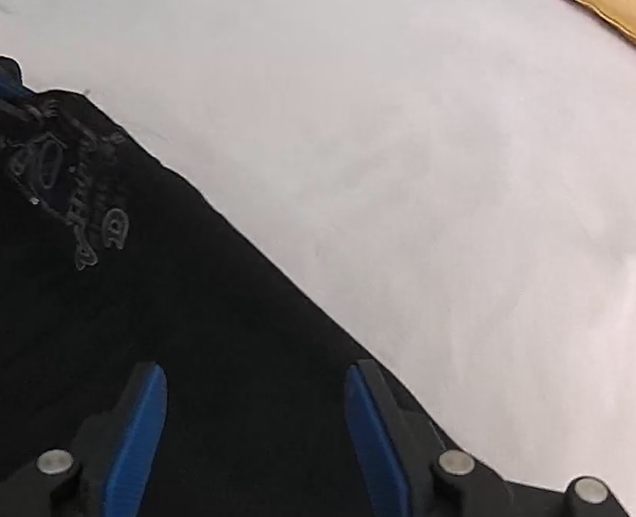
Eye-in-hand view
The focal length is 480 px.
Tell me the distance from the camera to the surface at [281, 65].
Around 13.1 in.

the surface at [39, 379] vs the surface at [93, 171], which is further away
the surface at [93, 171]

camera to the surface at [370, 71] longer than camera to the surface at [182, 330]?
Yes

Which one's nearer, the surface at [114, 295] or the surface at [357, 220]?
The surface at [114, 295] is closest.

